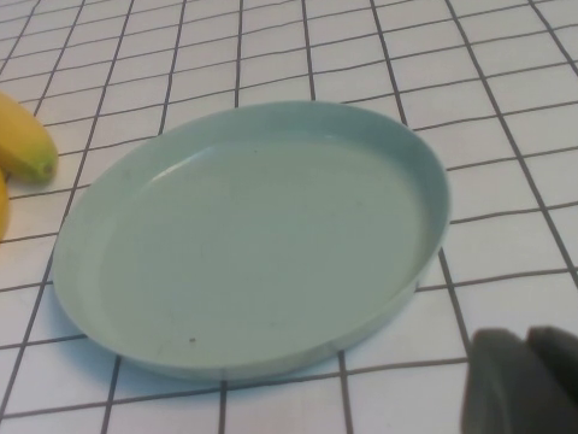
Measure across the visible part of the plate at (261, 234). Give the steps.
True span ≈ 17.9 cm
Opposite edges: (57, 291), (448, 193)
Span in pixels = √((448 - 57)² + (291 - 193)²) = 403 px
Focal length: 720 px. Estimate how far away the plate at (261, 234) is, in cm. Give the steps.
Distance from the camera = focal length × true span / span in pixels = 720 × 17.9 / 403 = 32.0 cm
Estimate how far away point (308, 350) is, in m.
0.27
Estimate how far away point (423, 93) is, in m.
0.41
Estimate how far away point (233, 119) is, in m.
0.40
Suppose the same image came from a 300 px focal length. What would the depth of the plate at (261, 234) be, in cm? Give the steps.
Distance from the camera = focal length × true span / span in pixels = 300 × 17.9 / 403 = 13.3 cm
